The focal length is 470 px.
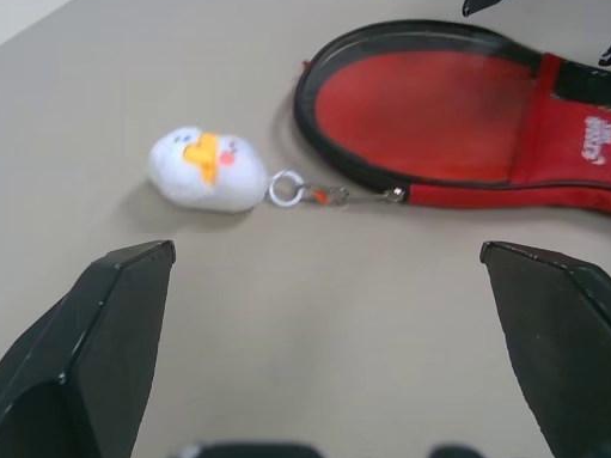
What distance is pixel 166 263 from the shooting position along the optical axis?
10.0cm

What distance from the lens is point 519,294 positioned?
0.299ft

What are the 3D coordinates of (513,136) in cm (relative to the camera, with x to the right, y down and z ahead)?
(12.7, -5.6, 28.8)

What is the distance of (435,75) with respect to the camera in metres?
0.33

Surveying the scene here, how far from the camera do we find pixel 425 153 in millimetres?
281

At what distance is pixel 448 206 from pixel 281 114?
0.447 feet

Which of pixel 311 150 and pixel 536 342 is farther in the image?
pixel 311 150

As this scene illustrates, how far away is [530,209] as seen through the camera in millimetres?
268

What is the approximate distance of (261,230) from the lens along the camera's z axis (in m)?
0.27

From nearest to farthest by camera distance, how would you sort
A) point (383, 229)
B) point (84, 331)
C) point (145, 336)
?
1. point (84, 331)
2. point (145, 336)
3. point (383, 229)

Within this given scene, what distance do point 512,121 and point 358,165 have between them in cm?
10.8

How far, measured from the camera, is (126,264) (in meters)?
0.08

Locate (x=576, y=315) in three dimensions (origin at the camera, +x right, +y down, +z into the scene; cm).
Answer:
(4.2, 1.3, 7.3)

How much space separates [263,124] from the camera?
323mm

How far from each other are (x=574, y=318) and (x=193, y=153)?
0.21 meters

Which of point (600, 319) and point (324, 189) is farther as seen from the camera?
point (324, 189)

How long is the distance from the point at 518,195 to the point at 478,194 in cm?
2.1

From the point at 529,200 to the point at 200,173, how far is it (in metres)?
0.18

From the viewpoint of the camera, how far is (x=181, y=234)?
0.27m

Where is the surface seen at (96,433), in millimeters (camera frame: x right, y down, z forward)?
(-29, 28, 63)

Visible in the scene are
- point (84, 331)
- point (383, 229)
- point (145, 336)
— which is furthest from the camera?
point (383, 229)

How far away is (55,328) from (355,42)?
1.097ft

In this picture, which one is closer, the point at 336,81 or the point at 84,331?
the point at 84,331
